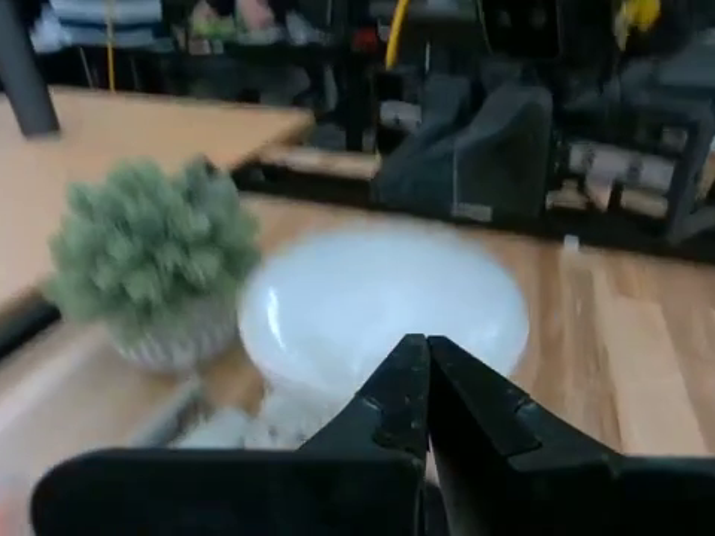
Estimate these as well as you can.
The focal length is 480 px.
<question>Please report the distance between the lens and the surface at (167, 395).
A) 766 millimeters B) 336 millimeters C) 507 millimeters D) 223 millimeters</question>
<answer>B</answer>
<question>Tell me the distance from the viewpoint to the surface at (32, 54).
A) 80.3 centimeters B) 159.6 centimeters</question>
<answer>A</answer>
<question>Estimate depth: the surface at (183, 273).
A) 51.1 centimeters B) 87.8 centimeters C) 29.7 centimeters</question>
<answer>C</answer>
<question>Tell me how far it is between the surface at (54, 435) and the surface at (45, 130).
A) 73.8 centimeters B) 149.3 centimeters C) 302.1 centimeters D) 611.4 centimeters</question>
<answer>A</answer>
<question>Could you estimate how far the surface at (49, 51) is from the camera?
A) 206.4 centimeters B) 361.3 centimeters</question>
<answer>A</answer>
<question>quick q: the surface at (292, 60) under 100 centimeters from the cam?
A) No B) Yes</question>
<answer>A</answer>
